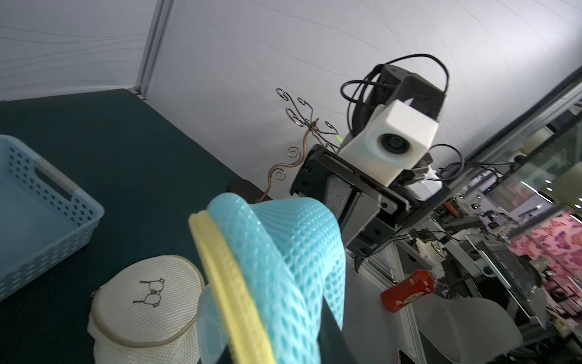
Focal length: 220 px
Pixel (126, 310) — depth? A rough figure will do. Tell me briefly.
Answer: 34 centimetres, roughly.
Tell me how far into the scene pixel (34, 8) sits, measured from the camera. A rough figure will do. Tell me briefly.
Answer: Around 55 centimetres.
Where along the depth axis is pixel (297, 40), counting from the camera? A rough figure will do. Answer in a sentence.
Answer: It's roughly 61 centimetres from the lens.
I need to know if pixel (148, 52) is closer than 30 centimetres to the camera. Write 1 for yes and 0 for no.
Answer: 0
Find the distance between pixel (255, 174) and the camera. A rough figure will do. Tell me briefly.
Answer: Around 83 centimetres.
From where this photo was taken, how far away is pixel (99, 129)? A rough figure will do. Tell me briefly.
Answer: Around 66 centimetres.
